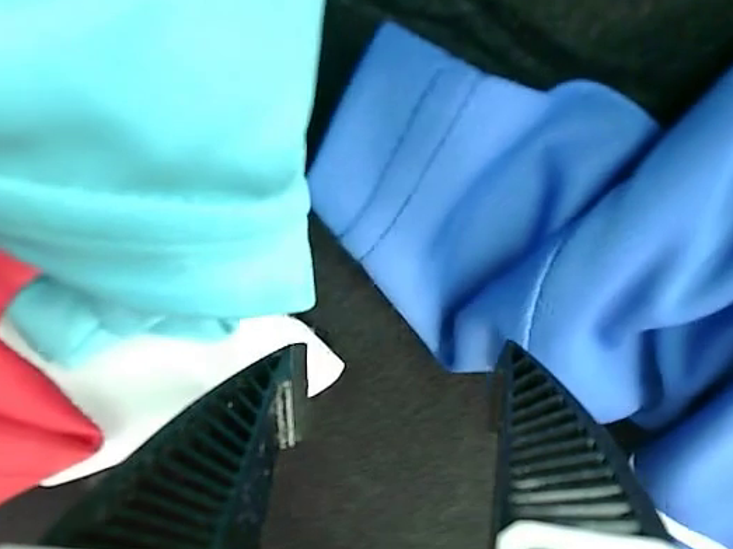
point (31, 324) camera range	16 cm
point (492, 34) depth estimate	14 cm
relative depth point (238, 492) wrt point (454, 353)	-7 cm
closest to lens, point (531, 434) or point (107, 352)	point (531, 434)
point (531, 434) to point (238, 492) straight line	5 cm
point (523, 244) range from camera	16 cm
